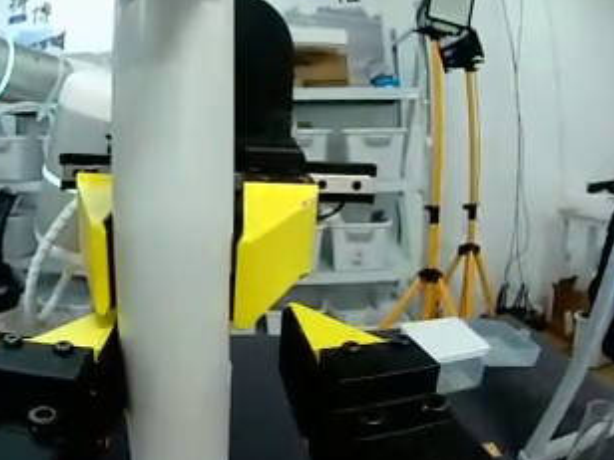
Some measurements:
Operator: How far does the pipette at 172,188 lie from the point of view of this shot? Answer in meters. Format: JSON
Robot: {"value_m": 0.07}
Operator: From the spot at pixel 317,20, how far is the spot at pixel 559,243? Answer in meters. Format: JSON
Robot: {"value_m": 2.21}
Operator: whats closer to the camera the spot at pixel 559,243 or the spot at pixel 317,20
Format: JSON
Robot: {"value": "spot at pixel 317,20"}
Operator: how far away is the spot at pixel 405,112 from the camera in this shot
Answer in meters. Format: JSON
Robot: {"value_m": 2.20}
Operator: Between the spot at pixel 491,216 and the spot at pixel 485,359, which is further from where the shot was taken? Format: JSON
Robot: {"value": "spot at pixel 491,216"}
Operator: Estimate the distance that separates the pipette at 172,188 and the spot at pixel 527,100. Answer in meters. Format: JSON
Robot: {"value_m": 2.90}
